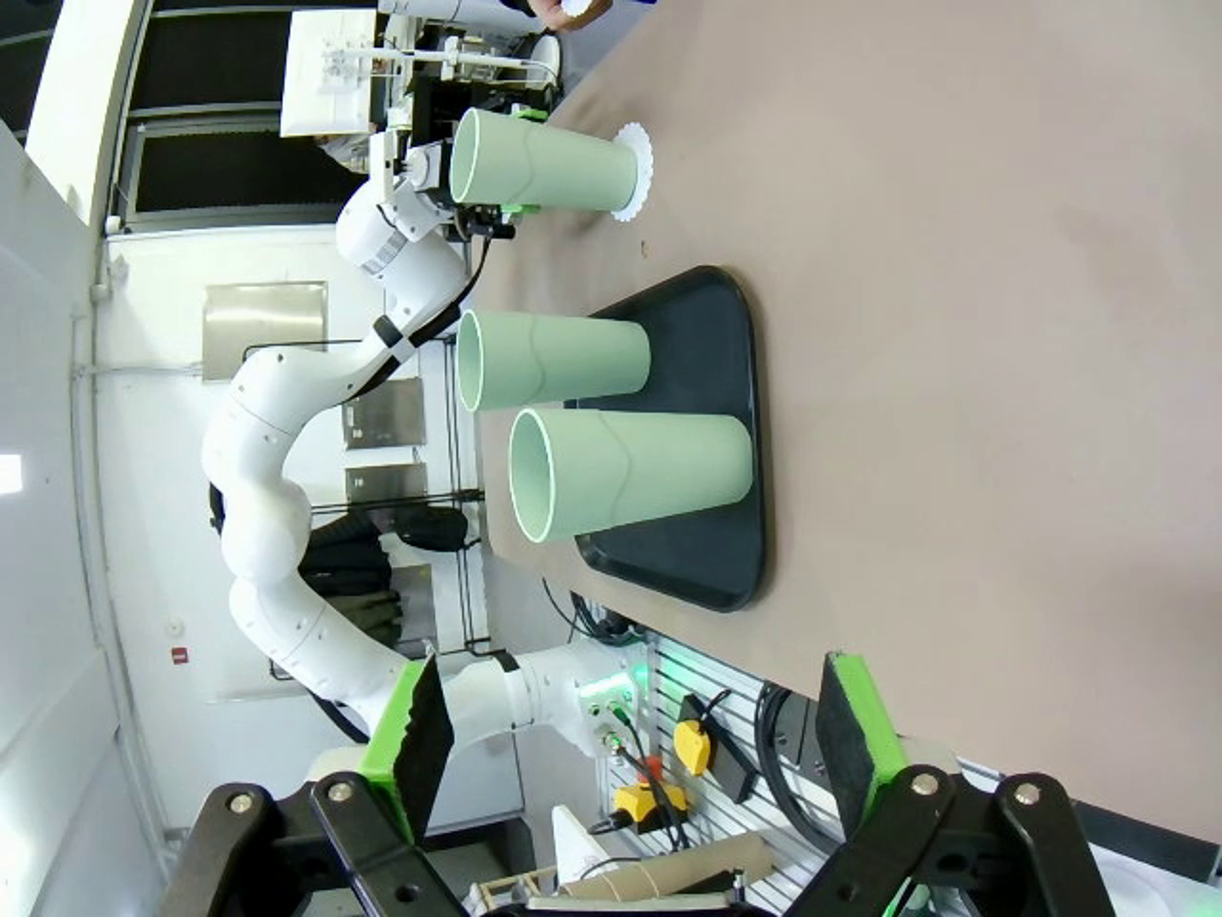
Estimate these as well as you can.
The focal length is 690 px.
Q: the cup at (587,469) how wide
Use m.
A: Maybe 0.07 m.
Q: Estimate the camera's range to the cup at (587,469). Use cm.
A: The cup at (587,469) sits about 42 cm away.
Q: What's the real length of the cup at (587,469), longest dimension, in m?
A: It's about 0.17 m long.
